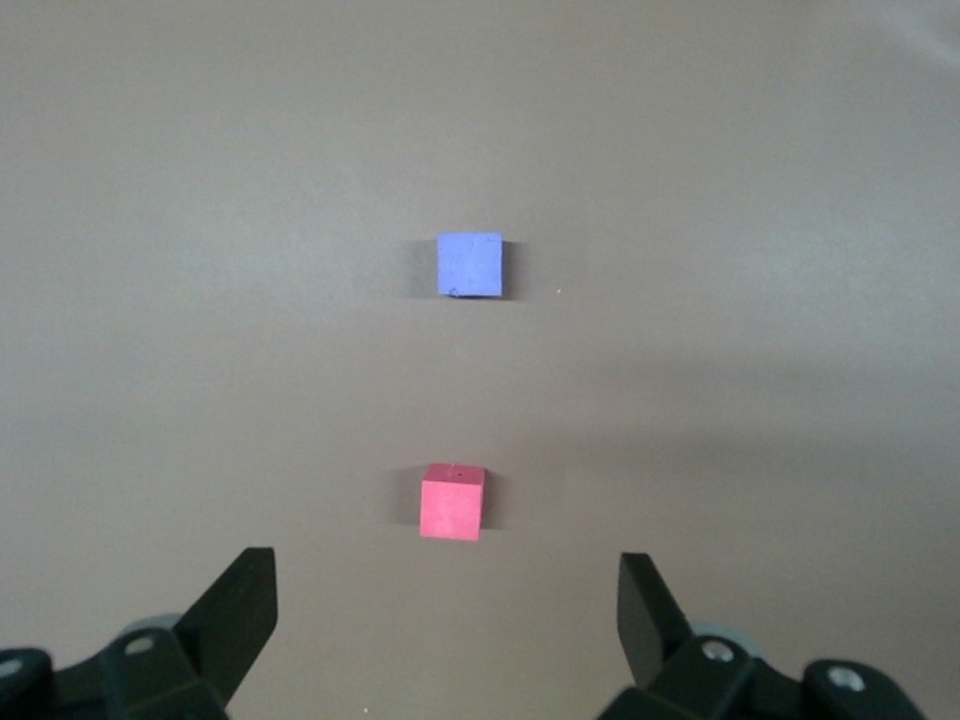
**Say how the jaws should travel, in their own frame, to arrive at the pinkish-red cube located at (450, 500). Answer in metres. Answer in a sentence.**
The gripper should go 0.02 meters left, 0.11 meters down and 0.41 meters forward.

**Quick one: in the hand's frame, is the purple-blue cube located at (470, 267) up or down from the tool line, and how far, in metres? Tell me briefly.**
Move the gripper 0.12 meters up.

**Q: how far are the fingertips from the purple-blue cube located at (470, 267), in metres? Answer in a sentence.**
The straight-line distance between the gripper tips and the purple-blue cube located at (470, 267) is 0.42 meters.

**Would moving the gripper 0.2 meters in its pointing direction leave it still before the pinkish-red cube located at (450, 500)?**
Yes

